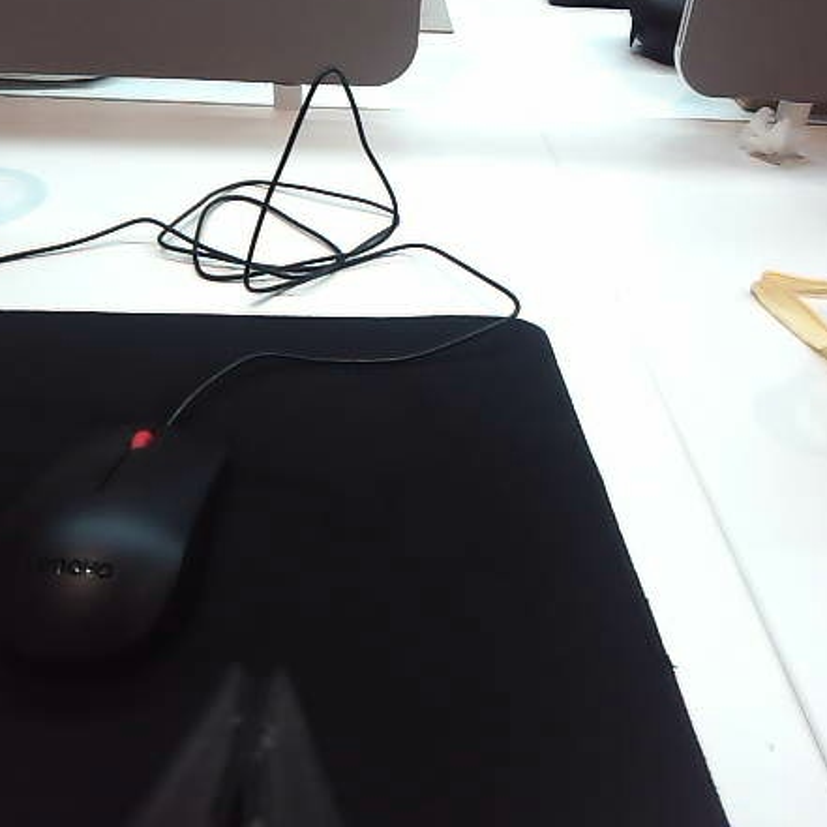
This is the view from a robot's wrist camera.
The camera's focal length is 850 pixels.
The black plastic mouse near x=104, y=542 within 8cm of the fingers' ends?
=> no
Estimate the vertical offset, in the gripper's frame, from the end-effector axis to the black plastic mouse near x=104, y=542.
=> 9.1cm down
